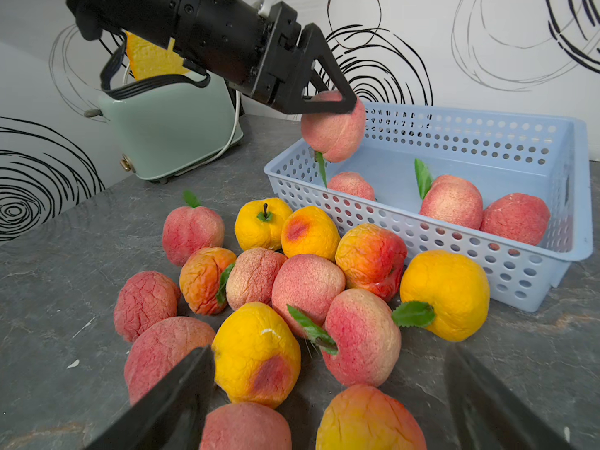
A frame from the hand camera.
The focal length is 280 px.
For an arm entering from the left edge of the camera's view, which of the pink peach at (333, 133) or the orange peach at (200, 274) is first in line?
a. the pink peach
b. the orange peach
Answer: b
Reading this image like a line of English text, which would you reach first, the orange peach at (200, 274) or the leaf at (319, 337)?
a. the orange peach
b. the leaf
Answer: a
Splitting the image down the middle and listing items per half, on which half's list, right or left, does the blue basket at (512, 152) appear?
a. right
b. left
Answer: a
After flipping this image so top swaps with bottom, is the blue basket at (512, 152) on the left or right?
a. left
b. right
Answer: b
